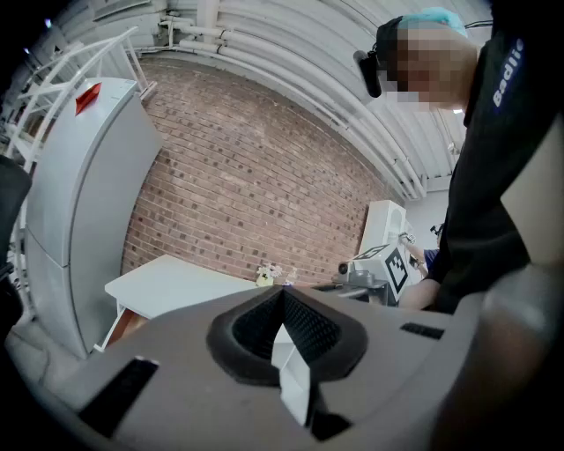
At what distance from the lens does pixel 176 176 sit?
2.644 ft

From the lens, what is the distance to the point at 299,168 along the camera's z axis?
1.19 m

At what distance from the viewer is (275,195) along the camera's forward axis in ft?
3.62

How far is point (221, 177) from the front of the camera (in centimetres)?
93.6

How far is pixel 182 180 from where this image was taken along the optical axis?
2.708 feet

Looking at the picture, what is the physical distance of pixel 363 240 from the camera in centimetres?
146.6

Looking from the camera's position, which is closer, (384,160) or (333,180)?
(333,180)

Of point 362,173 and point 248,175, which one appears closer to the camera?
point 248,175

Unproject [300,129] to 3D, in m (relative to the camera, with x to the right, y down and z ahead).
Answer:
(0.190, -0.973, 1.201)

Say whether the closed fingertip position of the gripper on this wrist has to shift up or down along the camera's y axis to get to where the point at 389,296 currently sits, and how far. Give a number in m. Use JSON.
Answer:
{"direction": "down", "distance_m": 0.040}

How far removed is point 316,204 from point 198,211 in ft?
3.39

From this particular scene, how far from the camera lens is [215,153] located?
0.91 m

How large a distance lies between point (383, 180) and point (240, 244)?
7.653ft

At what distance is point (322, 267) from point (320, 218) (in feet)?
1.68

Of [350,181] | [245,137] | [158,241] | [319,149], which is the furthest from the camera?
[350,181]

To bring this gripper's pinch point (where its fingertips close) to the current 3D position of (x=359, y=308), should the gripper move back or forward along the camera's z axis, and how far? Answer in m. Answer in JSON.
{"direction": "back", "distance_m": 0.049}

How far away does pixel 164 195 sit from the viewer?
77.6cm

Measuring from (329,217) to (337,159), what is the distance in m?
0.69

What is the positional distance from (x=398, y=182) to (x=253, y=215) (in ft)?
8.29

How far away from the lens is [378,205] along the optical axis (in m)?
1.42

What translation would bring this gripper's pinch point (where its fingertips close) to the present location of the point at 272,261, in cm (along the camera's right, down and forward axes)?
(-8.4, 27.2, 99.1)

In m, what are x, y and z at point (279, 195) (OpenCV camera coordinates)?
(-0.016, -0.231, 1.120)

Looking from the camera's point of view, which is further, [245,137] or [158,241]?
[245,137]

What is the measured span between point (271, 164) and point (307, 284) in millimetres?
1187

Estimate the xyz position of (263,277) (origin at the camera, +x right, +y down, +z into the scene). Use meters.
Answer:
(-0.131, 0.408, 0.936)

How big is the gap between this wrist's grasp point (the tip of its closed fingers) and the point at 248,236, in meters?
0.95

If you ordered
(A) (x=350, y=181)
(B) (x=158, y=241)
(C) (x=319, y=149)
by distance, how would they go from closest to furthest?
(B) (x=158, y=241) → (C) (x=319, y=149) → (A) (x=350, y=181)
